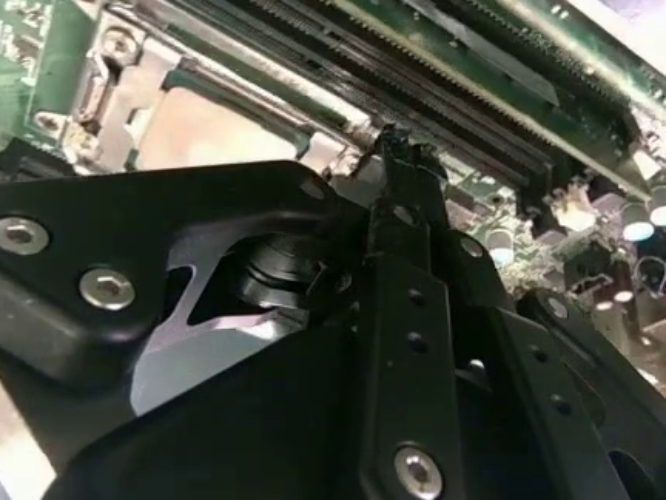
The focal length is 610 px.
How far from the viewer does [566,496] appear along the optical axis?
2.66 inches

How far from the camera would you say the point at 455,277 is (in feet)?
0.369

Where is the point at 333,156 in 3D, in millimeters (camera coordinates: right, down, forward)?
(0, -26, 170)

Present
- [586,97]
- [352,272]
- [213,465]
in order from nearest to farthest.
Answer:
1. [213,465]
2. [352,272]
3. [586,97]

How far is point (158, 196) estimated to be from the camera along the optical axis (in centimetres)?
9.2

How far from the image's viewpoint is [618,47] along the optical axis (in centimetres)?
6.2

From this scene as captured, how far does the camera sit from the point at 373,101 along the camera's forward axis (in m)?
0.157

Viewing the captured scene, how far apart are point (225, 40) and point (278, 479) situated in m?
0.116

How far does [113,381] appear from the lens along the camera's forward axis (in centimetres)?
7.3

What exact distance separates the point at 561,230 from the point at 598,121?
35 millimetres

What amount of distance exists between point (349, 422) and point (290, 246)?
46 millimetres

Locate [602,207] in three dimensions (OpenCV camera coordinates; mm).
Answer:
(68, -11, 152)

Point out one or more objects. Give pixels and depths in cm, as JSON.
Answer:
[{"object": "cpu", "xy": [211, 122], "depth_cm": 16.6}, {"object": "cover", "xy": [119, 84], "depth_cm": 16.2}]

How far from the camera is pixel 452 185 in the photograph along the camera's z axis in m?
0.181

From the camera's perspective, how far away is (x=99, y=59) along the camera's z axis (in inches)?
6.20

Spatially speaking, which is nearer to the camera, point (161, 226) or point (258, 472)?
point (258, 472)

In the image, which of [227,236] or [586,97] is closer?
[227,236]

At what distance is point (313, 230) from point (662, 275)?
0.118m
